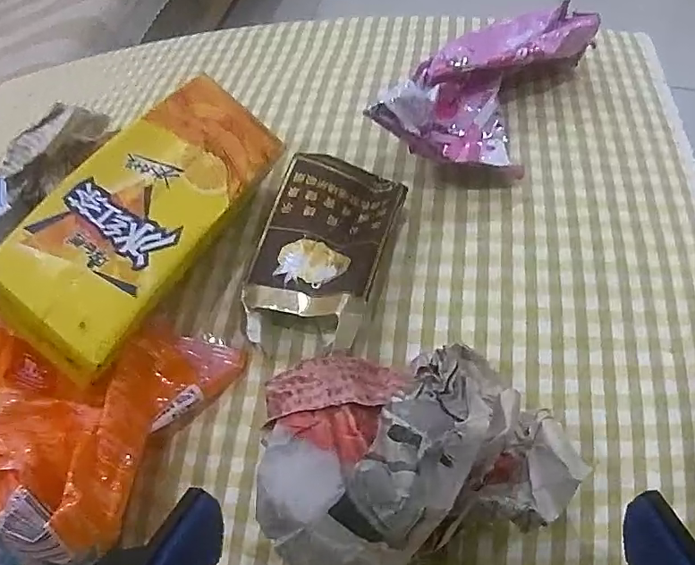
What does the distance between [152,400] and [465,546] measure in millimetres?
122

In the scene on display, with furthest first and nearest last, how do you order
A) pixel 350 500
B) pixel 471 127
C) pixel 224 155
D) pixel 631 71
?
pixel 631 71 > pixel 471 127 > pixel 224 155 > pixel 350 500

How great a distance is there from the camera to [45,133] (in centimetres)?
22.3

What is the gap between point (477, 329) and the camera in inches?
8.19

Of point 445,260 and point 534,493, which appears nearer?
point 534,493

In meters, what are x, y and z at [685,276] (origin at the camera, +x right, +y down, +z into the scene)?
(0.145, -0.006, 0.206)

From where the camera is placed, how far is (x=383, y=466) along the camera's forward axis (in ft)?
0.395

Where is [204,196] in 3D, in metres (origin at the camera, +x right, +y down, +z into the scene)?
(-0.057, -0.035, 0.212)

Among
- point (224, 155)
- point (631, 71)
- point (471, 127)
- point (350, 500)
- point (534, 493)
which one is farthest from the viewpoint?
point (631, 71)

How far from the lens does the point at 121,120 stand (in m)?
0.334

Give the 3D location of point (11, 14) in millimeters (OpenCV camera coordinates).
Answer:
(-585, -471, 732)

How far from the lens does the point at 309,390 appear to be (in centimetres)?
13.6

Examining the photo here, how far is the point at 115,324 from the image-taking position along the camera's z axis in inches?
6.82

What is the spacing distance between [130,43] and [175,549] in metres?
0.755

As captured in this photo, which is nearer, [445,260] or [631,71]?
[445,260]

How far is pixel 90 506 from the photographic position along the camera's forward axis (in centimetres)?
14.9

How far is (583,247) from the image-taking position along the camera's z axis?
0.222 m

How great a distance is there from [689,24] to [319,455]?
1465mm

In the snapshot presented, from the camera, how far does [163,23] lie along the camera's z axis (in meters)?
0.757

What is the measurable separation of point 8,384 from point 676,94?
1171mm

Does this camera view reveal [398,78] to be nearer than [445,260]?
No

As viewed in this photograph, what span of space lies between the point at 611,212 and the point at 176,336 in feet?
0.642

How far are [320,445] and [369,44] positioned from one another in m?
0.281
